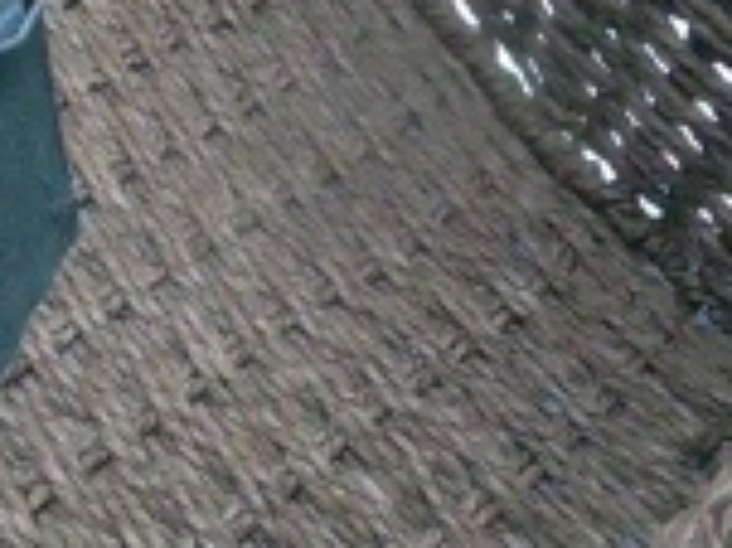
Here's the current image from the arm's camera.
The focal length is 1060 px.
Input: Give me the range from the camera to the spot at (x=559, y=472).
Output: Approximately 8.6 inches.
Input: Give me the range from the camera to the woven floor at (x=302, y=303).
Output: Approximately 9.0 inches.
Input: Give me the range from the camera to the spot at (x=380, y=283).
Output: Approximately 9.1 inches.
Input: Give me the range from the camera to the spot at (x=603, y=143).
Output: Approximately 9.2 inches.
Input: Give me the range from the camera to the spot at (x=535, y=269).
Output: Approximately 9.3 inches.
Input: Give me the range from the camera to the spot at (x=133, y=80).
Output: Approximately 9.8 inches.
